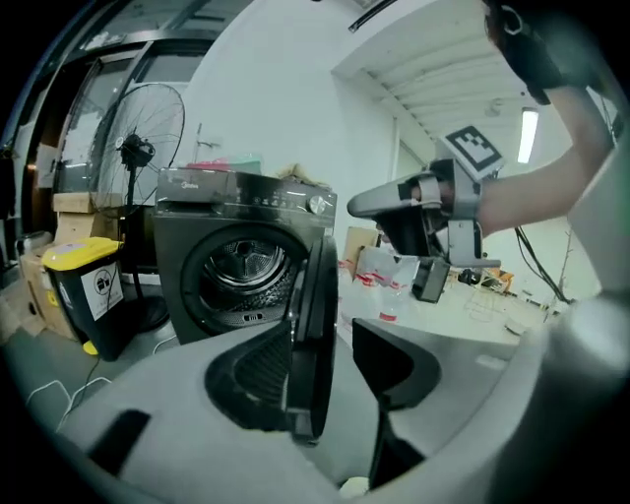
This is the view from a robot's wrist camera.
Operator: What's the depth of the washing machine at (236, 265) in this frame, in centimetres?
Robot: 87.0 cm
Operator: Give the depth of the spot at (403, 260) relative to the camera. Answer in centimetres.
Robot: 134.6 cm
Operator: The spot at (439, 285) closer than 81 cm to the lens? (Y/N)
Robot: N
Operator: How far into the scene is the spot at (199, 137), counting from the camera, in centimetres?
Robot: 71.5 cm
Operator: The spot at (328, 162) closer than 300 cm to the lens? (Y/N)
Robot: Y
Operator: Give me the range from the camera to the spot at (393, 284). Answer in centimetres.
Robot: 115.4 cm
